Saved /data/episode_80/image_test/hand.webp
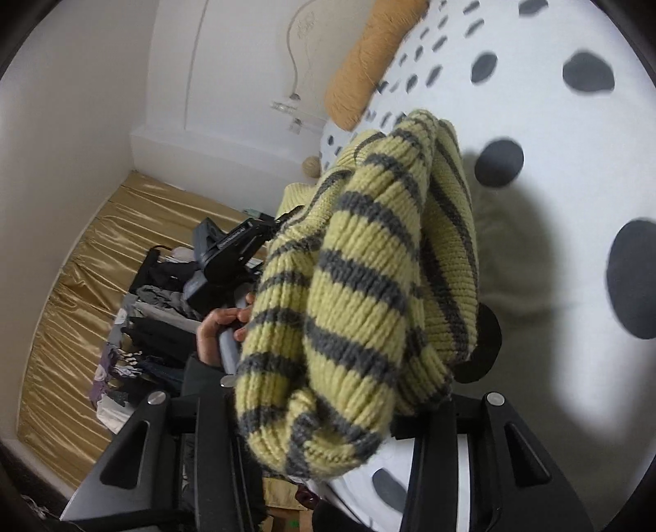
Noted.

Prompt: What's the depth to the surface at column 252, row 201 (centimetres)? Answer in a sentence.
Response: From the viewpoint of this photo, the surface at column 252, row 201 is 220.8 centimetres away.

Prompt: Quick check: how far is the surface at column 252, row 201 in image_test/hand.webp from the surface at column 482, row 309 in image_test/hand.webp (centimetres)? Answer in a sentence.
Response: The 3D distance between the surface at column 252, row 201 in image_test/hand.webp and the surface at column 482, row 309 in image_test/hand.webp comes to 230.8 centimetres.

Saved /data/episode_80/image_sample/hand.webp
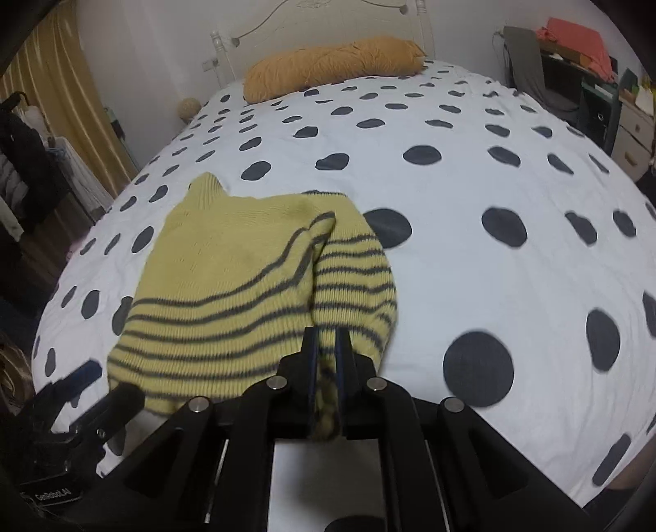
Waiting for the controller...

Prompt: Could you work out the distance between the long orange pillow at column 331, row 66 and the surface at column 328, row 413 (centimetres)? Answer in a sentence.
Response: The actual distance between the long orange pillow at column 331, row 66 and the surface at column 328, row 413 is close to 114.4 centimetres.

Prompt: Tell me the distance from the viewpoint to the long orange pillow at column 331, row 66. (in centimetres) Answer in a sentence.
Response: From the viewpoint of this photo, the long orange pillow at column 331, row 66 is 79.5 centimetres away.

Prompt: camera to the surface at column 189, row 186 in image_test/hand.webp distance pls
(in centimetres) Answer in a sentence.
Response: The depth of the surface at column 189, row 186 in image_test/hand.webp is 210.3 centimetres.

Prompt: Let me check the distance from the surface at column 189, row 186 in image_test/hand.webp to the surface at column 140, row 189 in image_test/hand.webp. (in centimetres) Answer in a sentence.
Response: The surface at column 189, row 186 in image_test/hand.webp and the surface at column 140, row 189 in image_test/hand.webp are 50.6 centimetres apart.

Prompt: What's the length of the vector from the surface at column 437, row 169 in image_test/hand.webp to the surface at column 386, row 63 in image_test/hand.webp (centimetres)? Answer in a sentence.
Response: The vector from the surface at column 437, row 169 in image_test/hand.webp to the surface at column 386, row 63 in image_test/hand.webp has a length of 104.8 centimetres.

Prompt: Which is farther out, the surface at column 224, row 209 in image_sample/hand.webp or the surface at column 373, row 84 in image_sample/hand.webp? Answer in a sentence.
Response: Of the pair the surface at column 224, row 209 in image_sample/hand.webp and the surface at column 373, row 84 in image_sample/hand.webp, the one farther out is the surface at column 373, row 84 in image_sample/hand.webp.

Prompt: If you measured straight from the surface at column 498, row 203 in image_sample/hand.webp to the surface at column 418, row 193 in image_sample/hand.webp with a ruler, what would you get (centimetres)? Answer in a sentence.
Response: As the crow flies, the surface at column 498, row 203 in image_sample/hand.webp to the surface at column 418, row 193 in image_sample/hand.webp is 10.5 centimetres.

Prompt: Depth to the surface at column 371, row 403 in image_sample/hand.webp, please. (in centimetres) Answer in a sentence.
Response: Along the camera's viewing axis, the surface at column 371, row 403 in image_sample/hand.webp is 7.6 centimetres out.

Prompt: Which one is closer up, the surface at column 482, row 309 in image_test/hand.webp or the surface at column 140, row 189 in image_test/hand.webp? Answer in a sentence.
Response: Of the surface at column 482, row 309 in image_test/hand.webp and the surface at column 140, row 189 in image_test/hand.webp, the shallower in depth is the surface at column 482, row 309 in image_test/hand.webp.

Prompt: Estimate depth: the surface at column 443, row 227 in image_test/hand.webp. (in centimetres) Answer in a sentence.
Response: From where the picture was taken, the surface at column 443, row 227 in image_test/hand.webp is about 8.2 centimetres away.

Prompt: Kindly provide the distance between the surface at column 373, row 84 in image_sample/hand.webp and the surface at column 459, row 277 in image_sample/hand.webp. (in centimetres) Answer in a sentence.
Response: The estimated distance from the surface at column 459, row 277 in image_sample/hand.webp to the surface at column 373, row 84 in image_sample/hand.webp is 86.3 centimetres.

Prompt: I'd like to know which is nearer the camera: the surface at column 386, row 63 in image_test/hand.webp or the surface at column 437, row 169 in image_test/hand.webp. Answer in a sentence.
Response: Between the surface at column 386, row 63 in image_test/hand.webp and the surface at column 437, row 169 in image_test/hand.webp, the lens is nearest to the surface at column 437, row 169 in image_test/hand.webp.

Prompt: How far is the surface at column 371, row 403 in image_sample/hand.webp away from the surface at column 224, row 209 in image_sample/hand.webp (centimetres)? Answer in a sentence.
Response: Taking depth into account, the surface at column 371, row 403 in image_sample/hand.webp and the surface at column 224, row 209 in image_sample/hand.webp are 28.1 centimetres apart.

